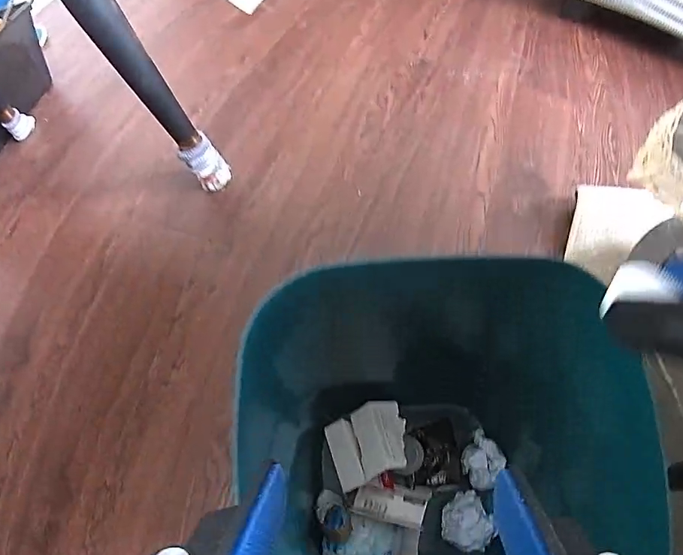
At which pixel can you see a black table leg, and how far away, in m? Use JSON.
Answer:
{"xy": [128, 60], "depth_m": 0.426}

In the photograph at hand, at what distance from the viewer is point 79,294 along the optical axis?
58.5 centimetres

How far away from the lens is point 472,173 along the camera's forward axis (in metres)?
0.66

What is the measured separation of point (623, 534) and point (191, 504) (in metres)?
0.43

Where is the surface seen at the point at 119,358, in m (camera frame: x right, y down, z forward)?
(-0.285, 0.093, 0.536)

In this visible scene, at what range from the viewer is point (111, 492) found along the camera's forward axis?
45.5 cm

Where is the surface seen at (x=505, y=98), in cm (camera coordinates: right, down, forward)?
(28.0, -32.9, 74.8)

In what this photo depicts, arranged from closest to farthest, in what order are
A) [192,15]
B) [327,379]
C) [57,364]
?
1. [327,379]
2. [57,364]
3. [192,15]

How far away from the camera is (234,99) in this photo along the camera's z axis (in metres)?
0.76

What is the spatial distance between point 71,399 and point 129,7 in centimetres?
106.7

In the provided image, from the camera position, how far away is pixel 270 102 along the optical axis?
748mm

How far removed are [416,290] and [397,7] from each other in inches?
35.42

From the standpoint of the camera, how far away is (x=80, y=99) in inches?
32.02

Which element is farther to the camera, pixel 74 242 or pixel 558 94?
pixel 558 94

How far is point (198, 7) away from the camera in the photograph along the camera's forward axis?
964mm

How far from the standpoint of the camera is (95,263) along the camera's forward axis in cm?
60.7

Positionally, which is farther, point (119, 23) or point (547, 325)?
point (119, 23)

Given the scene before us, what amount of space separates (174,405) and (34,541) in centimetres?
27.8

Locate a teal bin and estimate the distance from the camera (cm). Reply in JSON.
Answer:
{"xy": [578, 413], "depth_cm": 29.0}
